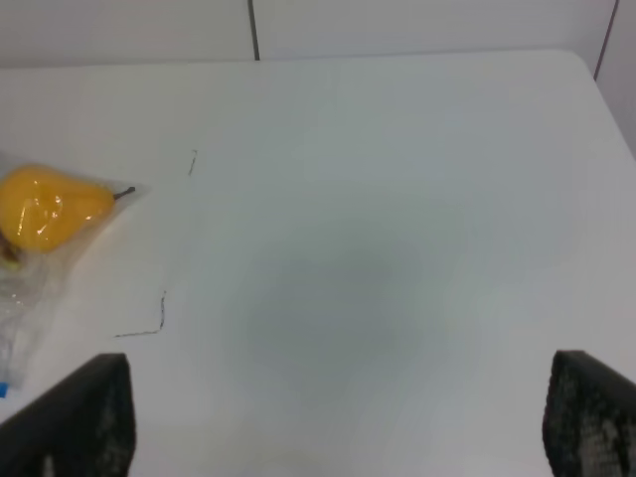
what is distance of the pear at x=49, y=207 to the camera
Approximately 50.5 cm.

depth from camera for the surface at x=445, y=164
Approximately 56.2 cm.

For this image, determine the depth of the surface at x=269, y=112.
Approximately 63.9 cm.

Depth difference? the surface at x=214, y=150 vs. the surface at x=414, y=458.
Approximately 22.5 cm.

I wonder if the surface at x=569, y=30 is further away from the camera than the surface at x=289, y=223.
Yes.

